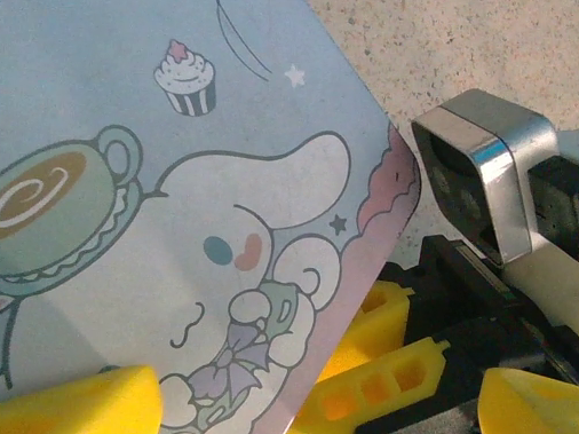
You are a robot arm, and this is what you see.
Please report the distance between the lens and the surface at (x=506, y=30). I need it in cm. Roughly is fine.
around 31 cm
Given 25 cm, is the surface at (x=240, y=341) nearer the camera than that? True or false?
true
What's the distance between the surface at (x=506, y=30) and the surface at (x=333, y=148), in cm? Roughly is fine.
around 26 cm
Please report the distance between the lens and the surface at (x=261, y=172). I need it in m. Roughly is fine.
around 0.11 m
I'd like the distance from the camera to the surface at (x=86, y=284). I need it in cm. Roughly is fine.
around 9 cm
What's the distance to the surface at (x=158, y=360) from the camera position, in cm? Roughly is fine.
around 10 cm
